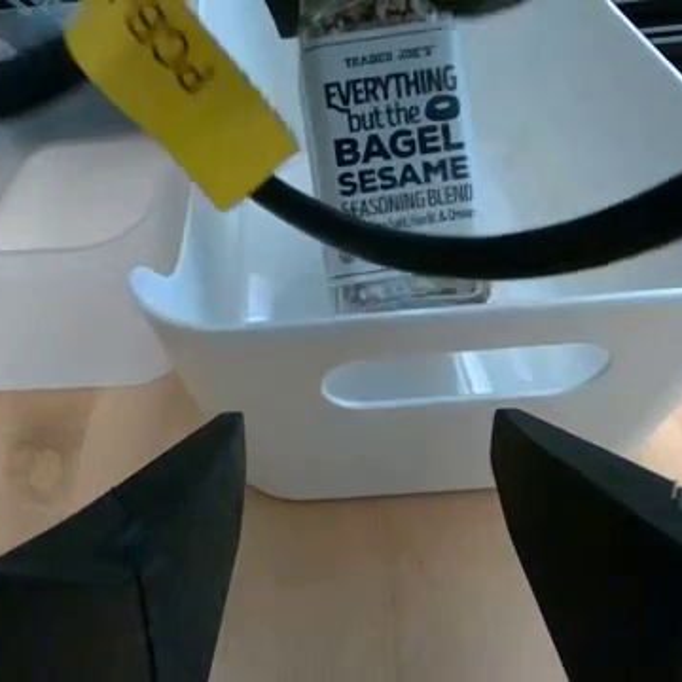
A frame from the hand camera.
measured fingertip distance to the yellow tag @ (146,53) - 7.1 centimetres.
